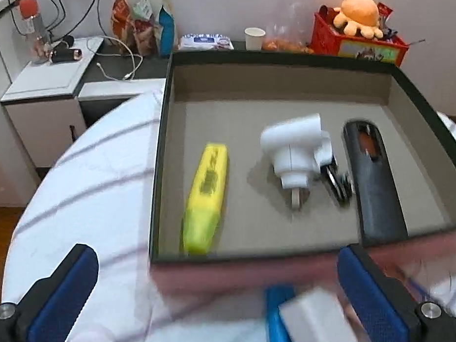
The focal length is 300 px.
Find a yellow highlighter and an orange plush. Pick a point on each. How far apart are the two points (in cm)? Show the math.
Yellow highlighter: pixel (206, 199), depth: about 23.0 cm
Orange plush: pixel (359, 11), depth: about 86.4 cm
Offset across the image: about 73.9 cm
Depth offset = 86.4 - 23.0 = 63.4 cm
Distance = sqrt(offset across the image^2 + depth offset^2) = sqrt(73.9^2 + 63.4^2) = 97.4 cm
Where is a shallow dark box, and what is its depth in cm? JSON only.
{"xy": [255, 214], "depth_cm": 24.1}
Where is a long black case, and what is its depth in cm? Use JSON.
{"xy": [372, 182], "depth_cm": 24.7}
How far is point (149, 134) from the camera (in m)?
0.30
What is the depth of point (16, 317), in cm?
6.1
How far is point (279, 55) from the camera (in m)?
0.32
